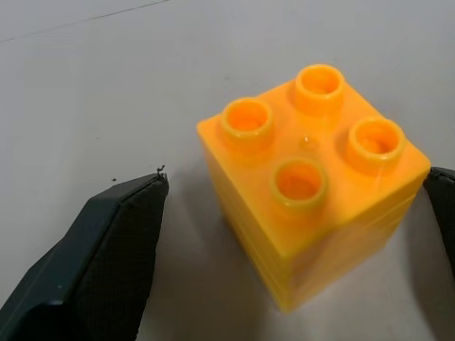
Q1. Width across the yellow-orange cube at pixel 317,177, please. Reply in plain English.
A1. The yellow-orange cube at pixel 317,177 measures 4.0 centimeters across.

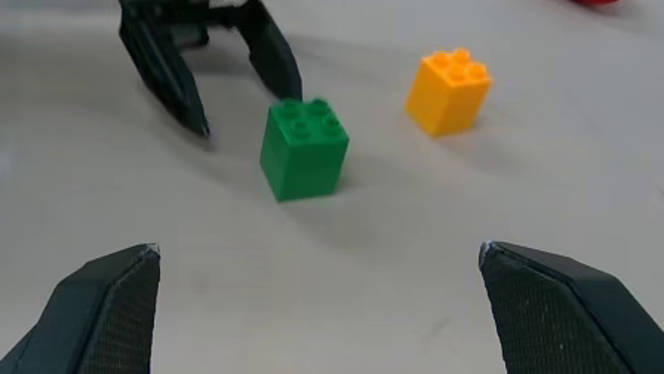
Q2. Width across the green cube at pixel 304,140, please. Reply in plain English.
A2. The green cube at pixel 304,140 measures 4.1 centimeters across.

